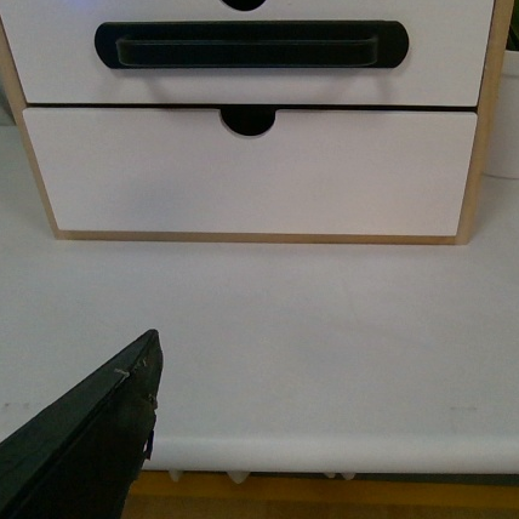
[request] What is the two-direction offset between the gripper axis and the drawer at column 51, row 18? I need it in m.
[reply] left by 0.177 m, then up by 0.035 m
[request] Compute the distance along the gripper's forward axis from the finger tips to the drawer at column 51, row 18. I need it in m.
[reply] 0.263 m
